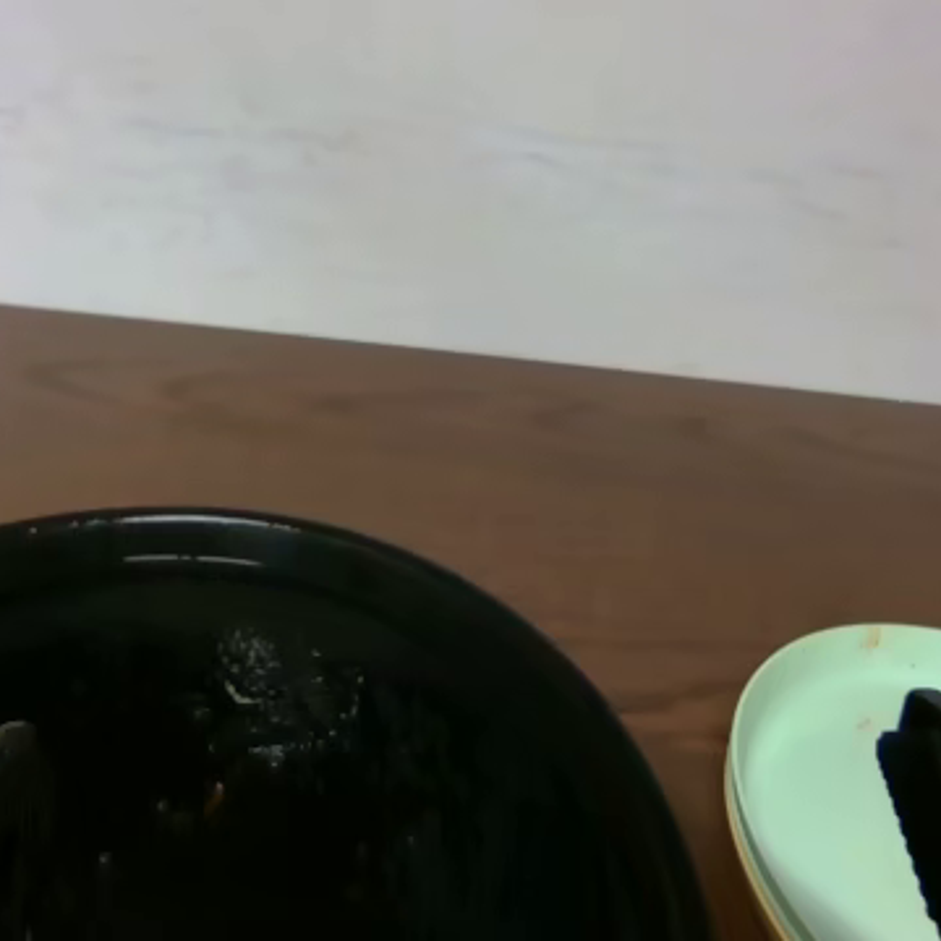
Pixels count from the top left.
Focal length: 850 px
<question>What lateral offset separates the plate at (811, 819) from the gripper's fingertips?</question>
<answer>Right: 124 mm</answer>
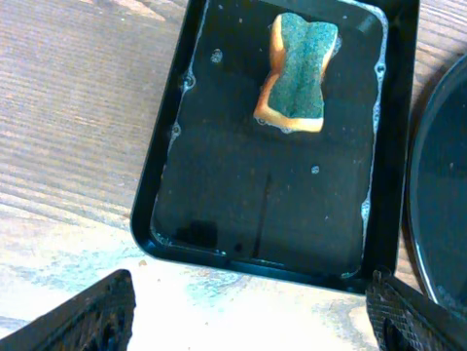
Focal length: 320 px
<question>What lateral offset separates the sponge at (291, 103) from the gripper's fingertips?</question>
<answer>Right: 31 mm</answer>
